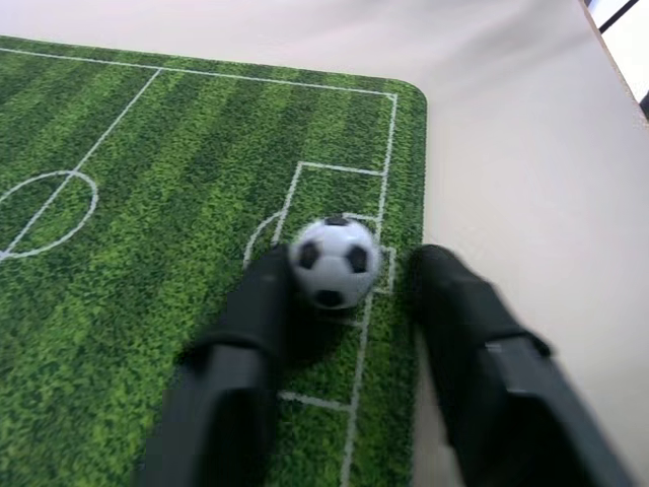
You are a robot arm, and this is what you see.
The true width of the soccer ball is 0.7 inches.
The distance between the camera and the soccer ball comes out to 3.2 inches.
